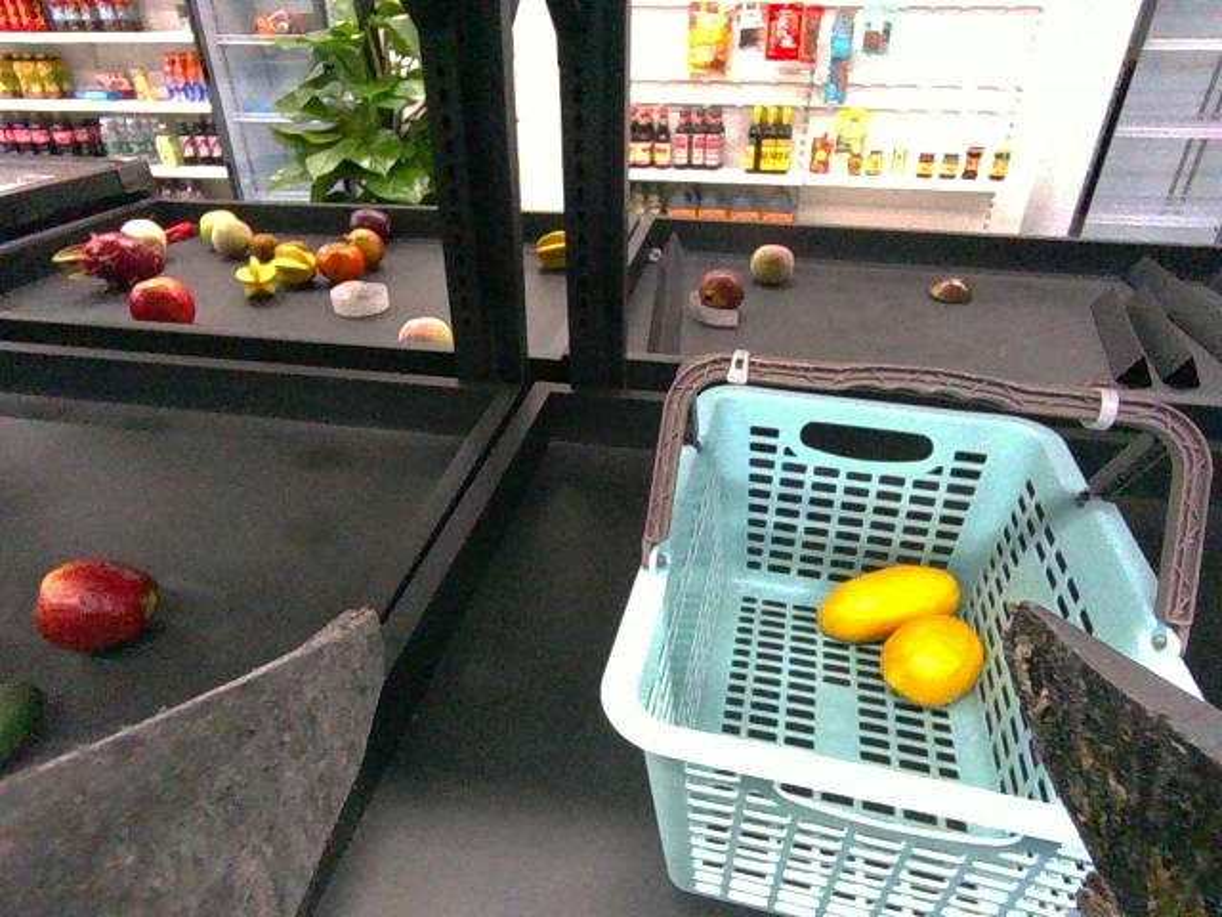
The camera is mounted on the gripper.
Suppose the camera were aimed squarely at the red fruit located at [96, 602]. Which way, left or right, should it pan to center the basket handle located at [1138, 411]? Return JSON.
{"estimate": "right"}
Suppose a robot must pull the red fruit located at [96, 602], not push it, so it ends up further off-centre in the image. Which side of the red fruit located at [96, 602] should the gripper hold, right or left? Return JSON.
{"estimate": "left"}
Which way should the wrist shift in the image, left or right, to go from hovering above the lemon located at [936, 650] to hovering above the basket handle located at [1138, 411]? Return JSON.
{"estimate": "right"}
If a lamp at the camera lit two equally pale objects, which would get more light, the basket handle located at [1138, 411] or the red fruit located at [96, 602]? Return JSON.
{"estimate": "the basket handle"}
